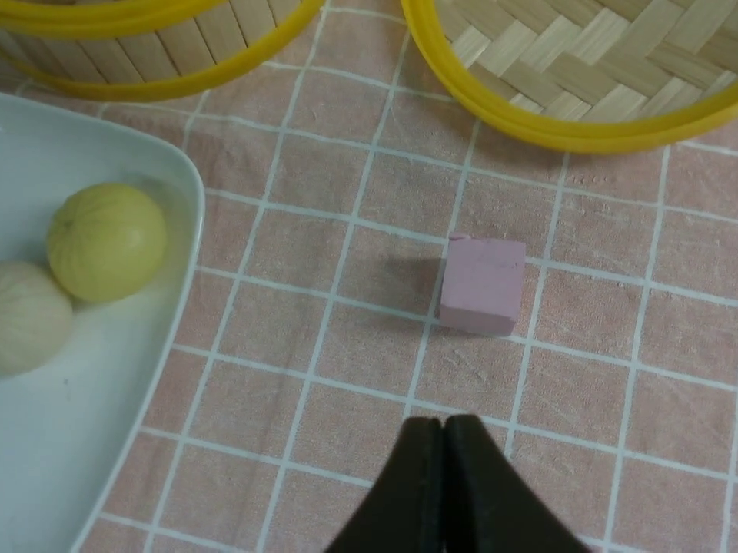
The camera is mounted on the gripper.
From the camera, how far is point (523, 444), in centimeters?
I'd say 31.4 centimeters.

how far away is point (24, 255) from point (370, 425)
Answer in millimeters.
About 191 millimeters, straight-line.

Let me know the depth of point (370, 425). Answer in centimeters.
Roughly 32.5 centimeters from the viewpoint.

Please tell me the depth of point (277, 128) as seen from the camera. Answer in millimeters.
I'd say 379 millimeters.

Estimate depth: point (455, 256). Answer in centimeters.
Roughly 30.9 centimeters.

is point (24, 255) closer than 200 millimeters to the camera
nope

